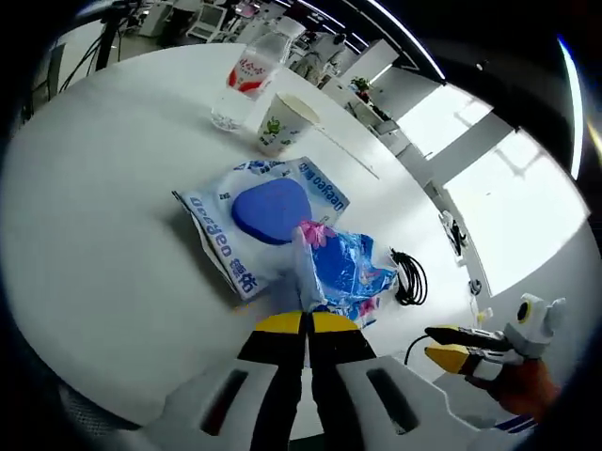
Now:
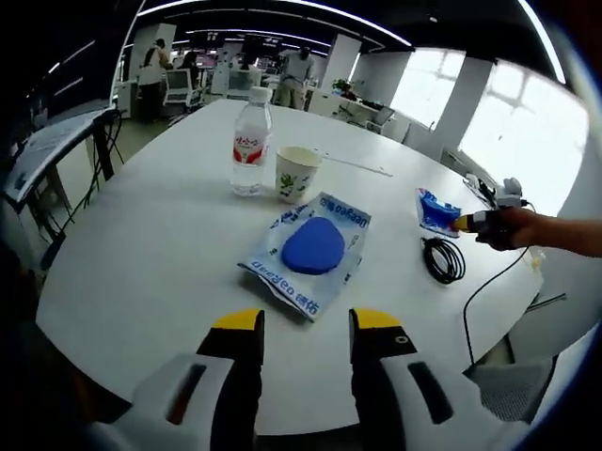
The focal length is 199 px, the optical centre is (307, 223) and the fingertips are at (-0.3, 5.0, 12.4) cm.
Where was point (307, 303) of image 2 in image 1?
[242, 274]
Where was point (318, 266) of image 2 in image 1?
[270, 233]
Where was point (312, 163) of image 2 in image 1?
[310, 118]
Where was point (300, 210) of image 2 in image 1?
[274, 165]
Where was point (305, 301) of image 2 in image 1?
[241, 271]
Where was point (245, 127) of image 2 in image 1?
[256, 50]
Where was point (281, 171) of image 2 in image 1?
[272, 115]
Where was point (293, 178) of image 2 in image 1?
[281, 128]
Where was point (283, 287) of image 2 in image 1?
[218, 243]
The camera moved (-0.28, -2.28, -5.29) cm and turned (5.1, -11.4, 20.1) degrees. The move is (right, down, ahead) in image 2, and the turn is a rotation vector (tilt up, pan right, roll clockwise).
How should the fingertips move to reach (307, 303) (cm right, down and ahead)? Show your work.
Match in image 1: (242, 274)
Lens distortion: small
Corrected for the turn = (242, 274) rotated by (-5.1, 11.4, -20.1) degrees = (306, 304)
Shift in x = 306 - 307 = -1 px, too small to triangulate
Depth ≈ 20.2 cm
Right of the camera ≈ 0.0 cm
Down from the camera ≈ 8.5 cm
Offset = (right, down, depth) - fingertips = (0.0, 8.5, 20.2) - (-0.3, 5.0, 12.4) = (0.3, 3.5, 7.8) cm
If I closed now, would that point be between the fingertips? no
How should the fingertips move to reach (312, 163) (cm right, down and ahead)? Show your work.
Match in image 1: (310, 118)
Lens distortion: too large to triangulate
Depth ≈ 30.6 cm
Right of the camera ≈ 0.9 cm
Down from the camera ≈ -9.5 cm
Offset = (right, down, depth) - fingertips = (0.9, -9.5, 30.6) - (-0.3, 5.0, 12.4) = (1.2, -14.5, 18.2) cm
If I closed now, would that point be between the fingertips? no
